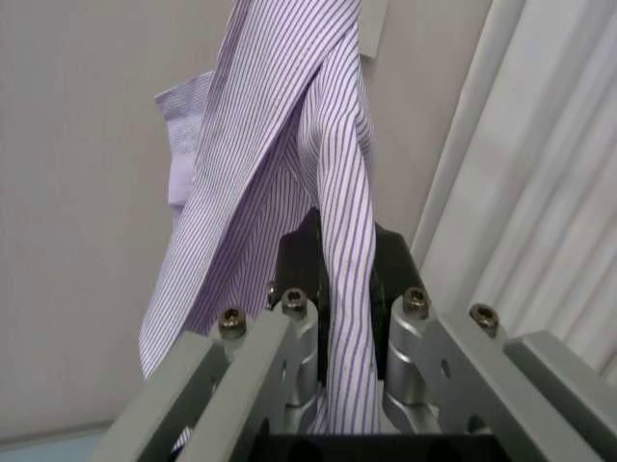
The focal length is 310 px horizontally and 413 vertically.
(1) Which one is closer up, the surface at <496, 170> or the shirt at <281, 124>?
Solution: The shirt at <281, 124> is nearer.
